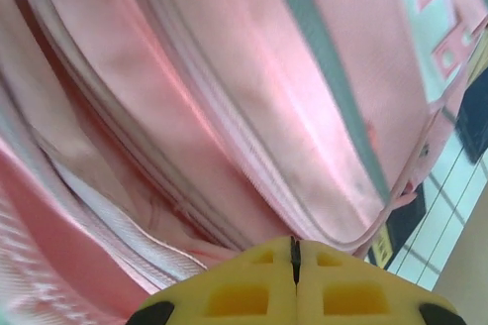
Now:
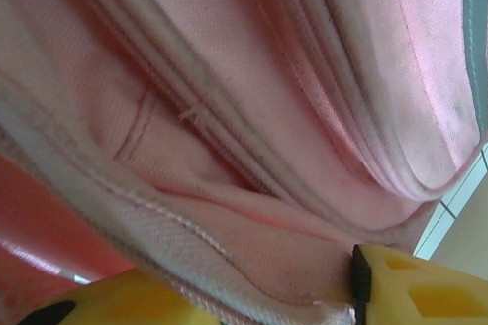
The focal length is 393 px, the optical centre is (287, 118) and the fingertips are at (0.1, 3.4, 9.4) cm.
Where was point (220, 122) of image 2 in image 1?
[196, 209]
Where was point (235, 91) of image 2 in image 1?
[204, 191]
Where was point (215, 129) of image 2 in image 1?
[194, 214]
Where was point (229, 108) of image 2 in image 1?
[201, 201]
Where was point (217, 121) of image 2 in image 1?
[194, 209]
